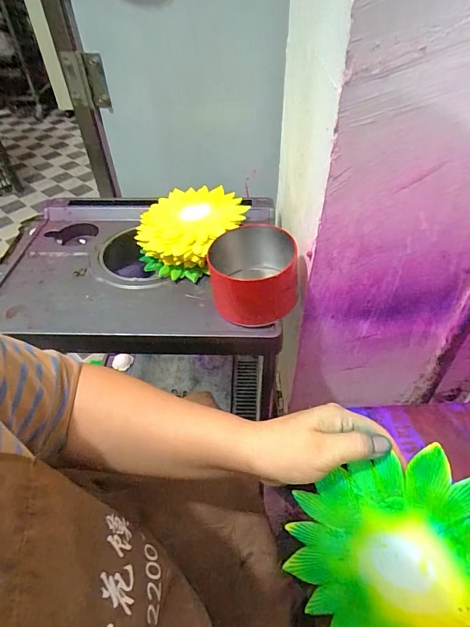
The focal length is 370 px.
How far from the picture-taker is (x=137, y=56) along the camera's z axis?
0.823 m

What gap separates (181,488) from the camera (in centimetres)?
43.7

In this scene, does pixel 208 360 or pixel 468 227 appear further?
pixel 208 360

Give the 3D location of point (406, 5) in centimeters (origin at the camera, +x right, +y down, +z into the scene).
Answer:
(14.6, -26.2, 31.3)

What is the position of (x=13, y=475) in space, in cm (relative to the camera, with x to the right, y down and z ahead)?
(-13.9, 10.2, 23.1)

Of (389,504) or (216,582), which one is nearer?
(389,504)

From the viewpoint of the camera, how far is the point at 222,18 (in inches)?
25.86

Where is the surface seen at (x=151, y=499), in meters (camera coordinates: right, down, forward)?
(-0.097, 0.217, 0.429)

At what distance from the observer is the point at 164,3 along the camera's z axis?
2.149 feet

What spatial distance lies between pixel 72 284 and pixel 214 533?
1.464ft

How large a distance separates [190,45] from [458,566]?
35.80 inches

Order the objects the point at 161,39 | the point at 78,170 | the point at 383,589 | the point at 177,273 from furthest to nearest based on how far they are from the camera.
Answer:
the point at 78,170 → the point at 161,39 → the point at 177,273 → the point at 383,589

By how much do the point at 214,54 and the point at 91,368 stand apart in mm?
736

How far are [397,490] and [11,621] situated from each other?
0.827 ft

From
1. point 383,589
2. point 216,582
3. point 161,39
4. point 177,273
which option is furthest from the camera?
point 161,39

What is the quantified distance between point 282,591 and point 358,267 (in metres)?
0.443

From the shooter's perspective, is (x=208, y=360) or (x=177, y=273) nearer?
(x=177, y=273)

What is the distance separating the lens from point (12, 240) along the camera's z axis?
5.545 ft

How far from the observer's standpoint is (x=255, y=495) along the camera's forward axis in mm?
468

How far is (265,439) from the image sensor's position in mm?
288

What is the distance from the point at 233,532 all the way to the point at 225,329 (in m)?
0.262

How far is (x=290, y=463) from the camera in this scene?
276 millimetres

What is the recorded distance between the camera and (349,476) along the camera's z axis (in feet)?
0.963
